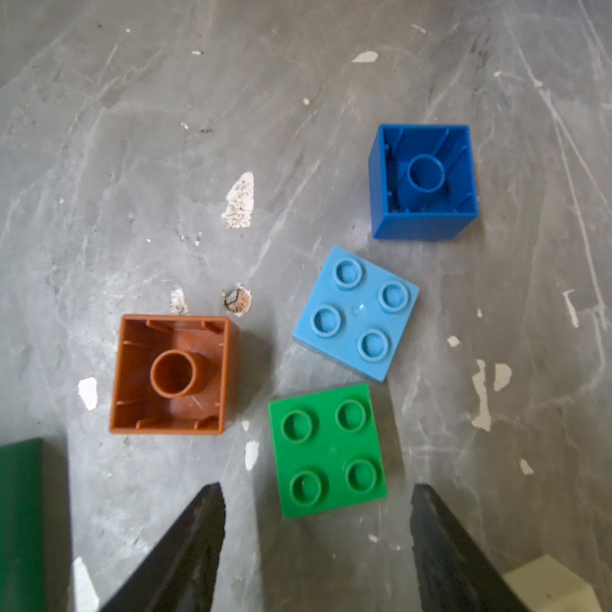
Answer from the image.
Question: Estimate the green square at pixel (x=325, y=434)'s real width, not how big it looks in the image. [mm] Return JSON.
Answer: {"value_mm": 32}

